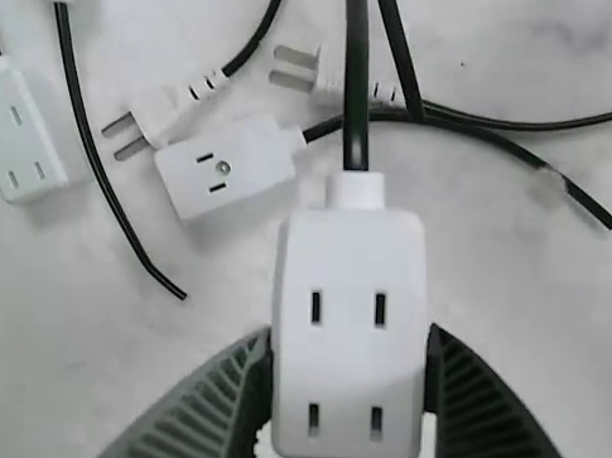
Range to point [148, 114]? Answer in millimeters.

Approx. 222 millimeters.

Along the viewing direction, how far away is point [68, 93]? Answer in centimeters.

Approx. 24 centimeters.

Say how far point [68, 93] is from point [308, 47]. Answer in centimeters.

Approx. 10 centimeters.

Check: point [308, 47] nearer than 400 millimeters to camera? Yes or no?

Yes.

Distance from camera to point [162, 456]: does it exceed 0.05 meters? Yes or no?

Yes.

